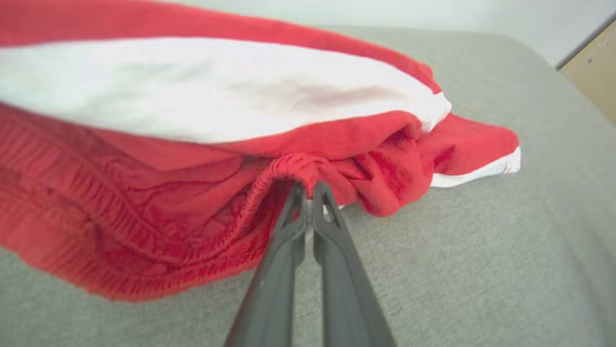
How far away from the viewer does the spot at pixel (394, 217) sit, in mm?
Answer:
173
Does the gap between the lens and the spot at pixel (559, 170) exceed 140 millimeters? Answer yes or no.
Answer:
yes
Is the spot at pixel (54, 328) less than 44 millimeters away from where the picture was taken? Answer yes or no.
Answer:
no
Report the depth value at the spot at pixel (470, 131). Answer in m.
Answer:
0.193
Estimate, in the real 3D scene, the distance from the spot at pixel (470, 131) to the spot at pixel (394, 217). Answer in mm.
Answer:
92
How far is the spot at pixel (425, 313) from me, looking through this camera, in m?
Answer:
0.150
